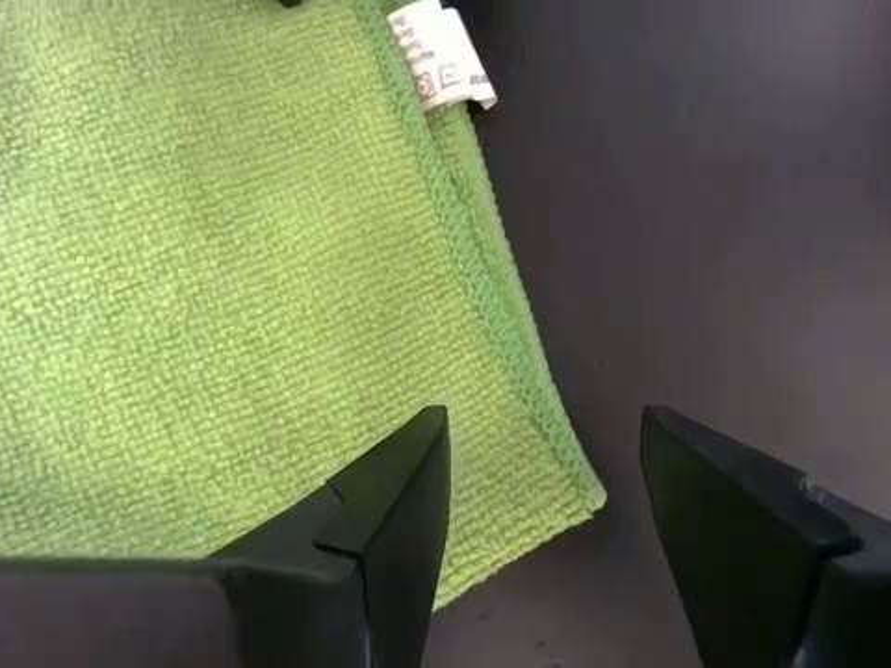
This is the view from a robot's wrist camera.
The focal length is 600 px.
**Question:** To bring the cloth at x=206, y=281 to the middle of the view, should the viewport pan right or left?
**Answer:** left

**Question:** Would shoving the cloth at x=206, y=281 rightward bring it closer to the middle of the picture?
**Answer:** yes

